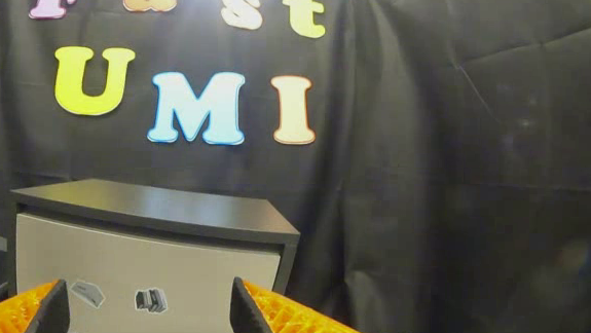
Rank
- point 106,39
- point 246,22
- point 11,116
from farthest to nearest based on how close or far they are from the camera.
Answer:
point 246,22 > point 106,39 > point 11,116

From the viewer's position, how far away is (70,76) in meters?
1.044

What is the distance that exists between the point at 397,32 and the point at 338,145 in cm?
63.2

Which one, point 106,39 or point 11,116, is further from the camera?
point 106,39

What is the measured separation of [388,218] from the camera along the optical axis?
1204mm

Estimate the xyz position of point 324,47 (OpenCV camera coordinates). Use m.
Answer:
(0.163, -0.586, 1.422)

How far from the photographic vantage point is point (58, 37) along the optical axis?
1018 millimetres

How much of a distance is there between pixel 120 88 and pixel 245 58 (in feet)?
1.707

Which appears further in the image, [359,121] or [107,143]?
[359,121]

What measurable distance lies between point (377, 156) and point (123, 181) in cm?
97.2

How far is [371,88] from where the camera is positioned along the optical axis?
138.7 centimetres

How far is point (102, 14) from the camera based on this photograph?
1.104 m

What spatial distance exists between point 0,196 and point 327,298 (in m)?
1.378

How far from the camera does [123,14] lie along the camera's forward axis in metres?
1.139

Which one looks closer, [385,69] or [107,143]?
[107,143]

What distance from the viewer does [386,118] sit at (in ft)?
4.306

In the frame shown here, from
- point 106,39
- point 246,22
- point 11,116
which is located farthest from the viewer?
point 246,22

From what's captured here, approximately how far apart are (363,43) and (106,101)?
116.4cm

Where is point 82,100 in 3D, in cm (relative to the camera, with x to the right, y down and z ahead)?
(-78.9, -29.8, 106.6)

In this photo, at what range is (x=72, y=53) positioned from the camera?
1.047 m

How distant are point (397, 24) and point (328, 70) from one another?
42.2 cm

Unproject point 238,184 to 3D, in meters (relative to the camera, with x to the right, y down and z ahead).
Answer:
(-0.207, 0.076, 1.234)

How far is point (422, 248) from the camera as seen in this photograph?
108.5cm
